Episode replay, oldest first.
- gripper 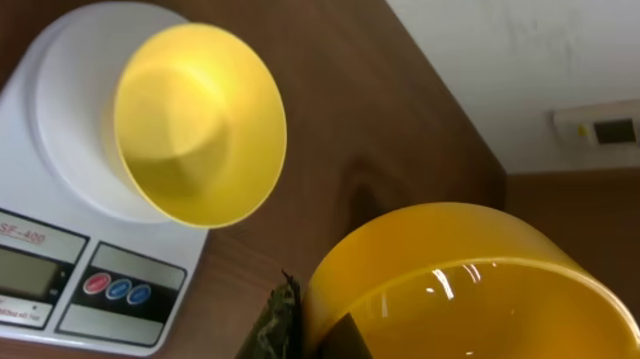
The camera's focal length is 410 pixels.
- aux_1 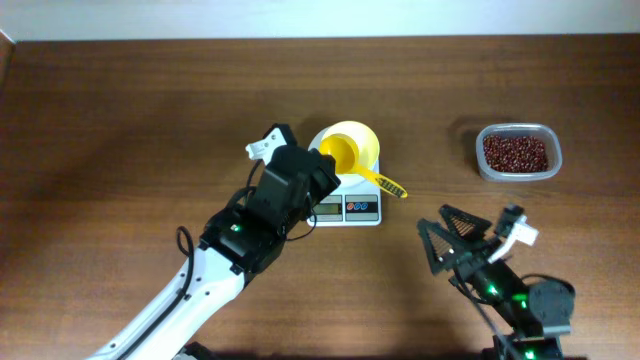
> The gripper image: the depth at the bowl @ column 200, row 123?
28.3 cm
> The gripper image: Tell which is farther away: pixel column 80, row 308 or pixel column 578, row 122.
pixel column 578, row 122
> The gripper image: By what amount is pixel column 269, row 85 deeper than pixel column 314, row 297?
19.0 cm
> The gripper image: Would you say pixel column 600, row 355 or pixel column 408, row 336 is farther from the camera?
pixel column 408, row 336
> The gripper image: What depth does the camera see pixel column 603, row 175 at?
81.8 cm
